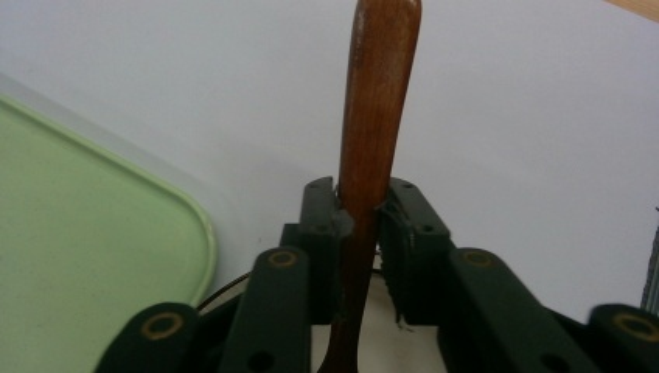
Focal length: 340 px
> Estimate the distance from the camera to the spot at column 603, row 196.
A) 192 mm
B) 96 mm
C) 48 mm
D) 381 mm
A
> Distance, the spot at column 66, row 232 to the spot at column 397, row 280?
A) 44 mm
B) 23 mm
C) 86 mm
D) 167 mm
D
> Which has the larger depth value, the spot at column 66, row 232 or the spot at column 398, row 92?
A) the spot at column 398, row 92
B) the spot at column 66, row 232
B
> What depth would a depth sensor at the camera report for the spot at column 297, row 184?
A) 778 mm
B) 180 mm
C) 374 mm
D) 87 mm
B
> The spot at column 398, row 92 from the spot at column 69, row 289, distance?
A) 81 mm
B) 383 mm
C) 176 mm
C
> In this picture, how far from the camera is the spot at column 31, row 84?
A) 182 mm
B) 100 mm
A
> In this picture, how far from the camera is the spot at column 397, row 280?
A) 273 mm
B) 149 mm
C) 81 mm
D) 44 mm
C
